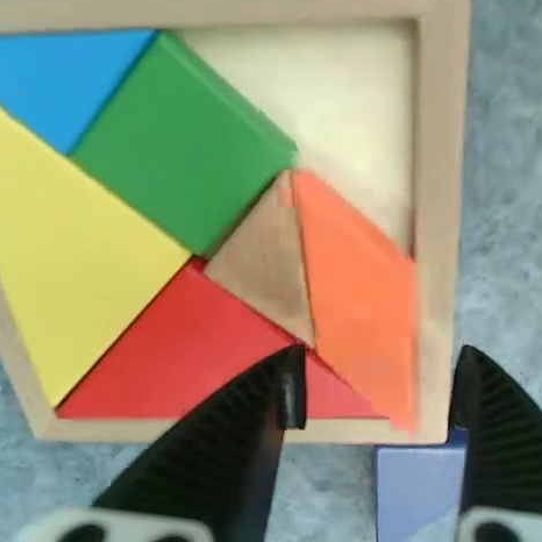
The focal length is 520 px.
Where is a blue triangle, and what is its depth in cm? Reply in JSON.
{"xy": [43, 77], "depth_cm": 10.8}
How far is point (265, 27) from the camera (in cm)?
10.6
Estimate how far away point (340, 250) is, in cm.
12.1
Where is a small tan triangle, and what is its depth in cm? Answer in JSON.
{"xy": [265, 269], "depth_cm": 12.4}
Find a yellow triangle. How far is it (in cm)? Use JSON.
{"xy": [66, 264], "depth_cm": 12.7}
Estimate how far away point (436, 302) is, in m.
0.128
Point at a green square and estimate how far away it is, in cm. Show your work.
Pixel: (182, 157)
Opposite edges: (131, 206), (232, 89)
Size in the image = √((232 − 131)² + (206 − 89)²) = 155 px
Real size ≈ 3.5 cm
Depth = focal length × real size / size in the image = 520 × 3.5 / 155 = 11.7 cm
